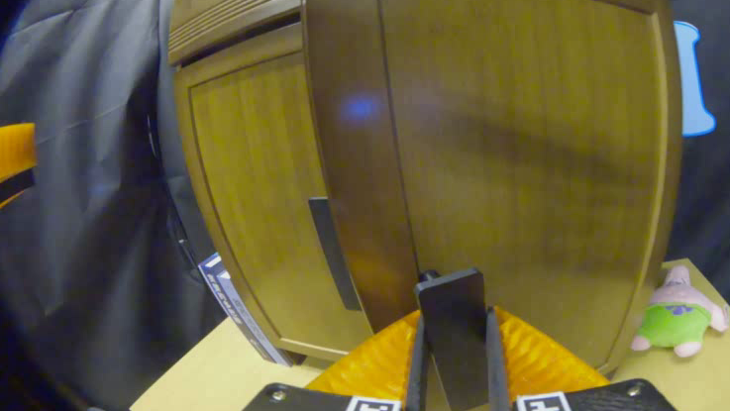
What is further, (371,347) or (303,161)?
(303,161)

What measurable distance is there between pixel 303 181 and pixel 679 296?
63.3cm

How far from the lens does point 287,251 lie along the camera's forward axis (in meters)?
0.362

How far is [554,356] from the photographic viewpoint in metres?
0.081

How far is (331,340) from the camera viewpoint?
1.409 feet

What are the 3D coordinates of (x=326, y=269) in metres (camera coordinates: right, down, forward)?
(-0.046, 0.081, 0.353)

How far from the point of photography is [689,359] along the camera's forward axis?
0.267m

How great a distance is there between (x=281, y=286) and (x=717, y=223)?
1.011 m

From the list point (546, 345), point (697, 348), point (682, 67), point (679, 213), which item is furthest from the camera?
point (679, 213)

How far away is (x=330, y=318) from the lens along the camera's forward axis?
0.400 meters

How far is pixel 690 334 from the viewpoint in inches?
10.73

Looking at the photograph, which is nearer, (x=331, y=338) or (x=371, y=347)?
(x=371, y=347)

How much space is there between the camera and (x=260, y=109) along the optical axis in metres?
0.289

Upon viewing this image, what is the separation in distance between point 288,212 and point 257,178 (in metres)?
0.053

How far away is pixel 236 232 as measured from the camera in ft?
1.257

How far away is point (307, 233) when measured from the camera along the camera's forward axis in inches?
13.22

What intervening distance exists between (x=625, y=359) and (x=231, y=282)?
666 millimetres

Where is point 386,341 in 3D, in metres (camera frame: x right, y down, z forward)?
(0.005, 0.059, 0.112)

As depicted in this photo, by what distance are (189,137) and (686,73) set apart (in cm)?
95.5

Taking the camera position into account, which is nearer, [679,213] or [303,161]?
[303,161]

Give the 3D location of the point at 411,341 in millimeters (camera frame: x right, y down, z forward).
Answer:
(14, 59, 111)

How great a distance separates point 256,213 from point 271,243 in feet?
0.142

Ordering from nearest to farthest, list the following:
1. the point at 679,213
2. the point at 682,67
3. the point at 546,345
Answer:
1. the point at 546,345
2. the point at 682,67
3. the point at 679,213
